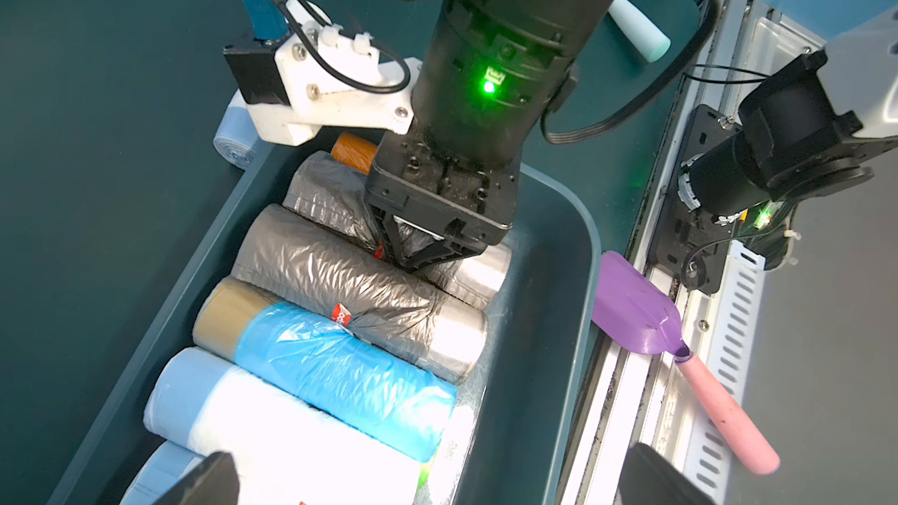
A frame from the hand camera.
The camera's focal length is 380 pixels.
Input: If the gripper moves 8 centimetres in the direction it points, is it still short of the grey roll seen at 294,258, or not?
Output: yes
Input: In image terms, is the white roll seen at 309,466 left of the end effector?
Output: yes
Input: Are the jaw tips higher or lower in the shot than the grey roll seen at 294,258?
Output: In the shot, the jaw tips appear lower than the grey roll seen at 294,258.
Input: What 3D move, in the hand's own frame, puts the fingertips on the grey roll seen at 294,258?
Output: Measured from the fingertips in the gripper's frame, the grey roll seen at 294,258 lies 7.5 centimetres to the left, 2.0 centimetres down and 12.8 centimetres forward.
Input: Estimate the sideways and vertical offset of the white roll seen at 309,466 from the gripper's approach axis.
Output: It's 6.1 centimetres to the left and 10.2 centimetres down.
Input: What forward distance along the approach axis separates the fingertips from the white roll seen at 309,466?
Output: 6.7 centimetres from the fingertips.
